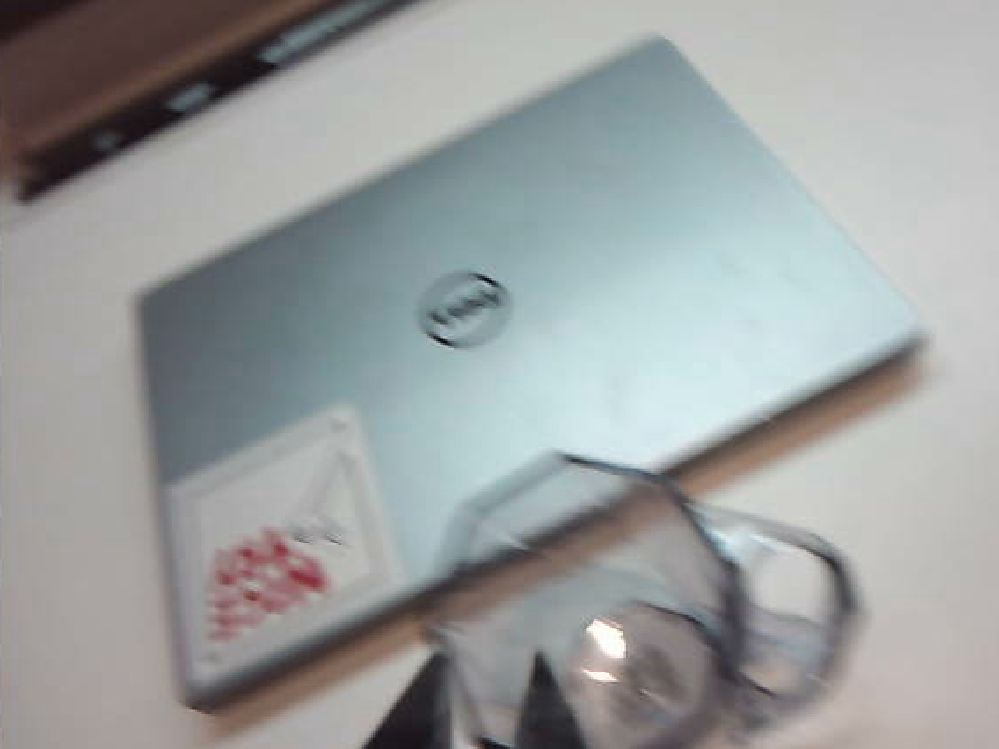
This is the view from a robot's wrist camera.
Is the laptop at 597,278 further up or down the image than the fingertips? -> Up.
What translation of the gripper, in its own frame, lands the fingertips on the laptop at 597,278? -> Right by 2.0 centimetres, then down by 6.1 centimetres, then forward by 26.8 centimetres.
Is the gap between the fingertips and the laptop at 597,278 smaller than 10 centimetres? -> Nope.
